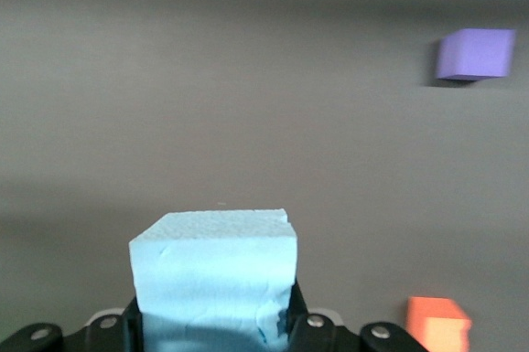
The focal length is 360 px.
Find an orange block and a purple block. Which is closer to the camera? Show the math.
Orange block: at (437, 325), depth ≈ 53.2 cm
Purple block: at (474, 53), depth ≈ 46.8 cm
Compare the depths: 46.8 < 53.2
Closer to the camera: purple block
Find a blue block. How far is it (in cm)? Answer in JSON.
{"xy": [215, 287], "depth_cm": 11.9}
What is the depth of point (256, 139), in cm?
57.8
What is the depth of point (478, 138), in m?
0.539
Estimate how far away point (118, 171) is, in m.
0.614
